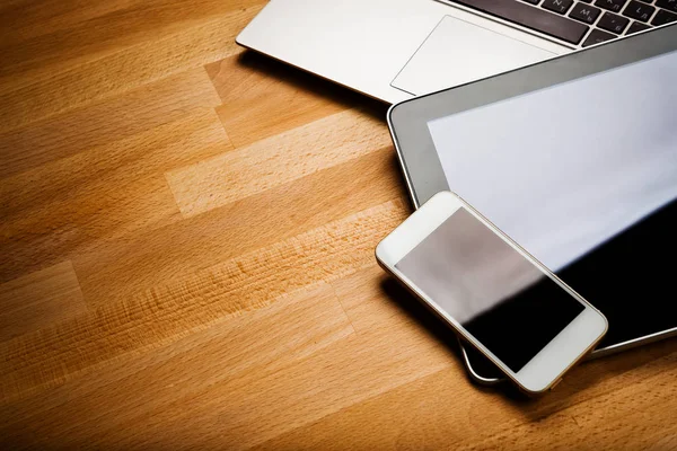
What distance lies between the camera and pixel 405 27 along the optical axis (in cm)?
59

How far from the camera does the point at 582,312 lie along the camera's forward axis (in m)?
0.44

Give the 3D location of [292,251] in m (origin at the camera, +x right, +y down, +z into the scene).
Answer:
(-0.04, 0.02, 0.52)

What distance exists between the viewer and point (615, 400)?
458mm

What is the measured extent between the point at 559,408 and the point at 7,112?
1.92 ft

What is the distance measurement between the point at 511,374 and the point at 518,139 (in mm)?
195

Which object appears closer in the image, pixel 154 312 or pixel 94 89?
pixel 154 312

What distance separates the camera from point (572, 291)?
450mm

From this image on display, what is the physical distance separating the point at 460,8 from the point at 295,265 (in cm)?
30

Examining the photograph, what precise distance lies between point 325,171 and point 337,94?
88 mm

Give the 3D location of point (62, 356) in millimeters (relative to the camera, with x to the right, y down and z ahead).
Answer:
(-231, 110, 500)

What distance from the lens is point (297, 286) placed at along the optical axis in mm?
511

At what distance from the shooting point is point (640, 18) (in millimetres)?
553

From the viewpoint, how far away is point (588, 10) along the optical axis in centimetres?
56

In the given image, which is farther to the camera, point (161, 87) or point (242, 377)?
point (161, 87)

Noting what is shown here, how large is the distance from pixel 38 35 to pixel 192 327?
0.38m

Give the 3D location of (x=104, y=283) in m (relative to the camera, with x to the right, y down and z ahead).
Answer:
(-0.20, 0.05, 0.52)

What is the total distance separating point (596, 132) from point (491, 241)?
14cm

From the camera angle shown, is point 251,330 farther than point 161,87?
No

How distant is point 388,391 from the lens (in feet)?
1.56

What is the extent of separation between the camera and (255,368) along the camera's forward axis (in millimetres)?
488
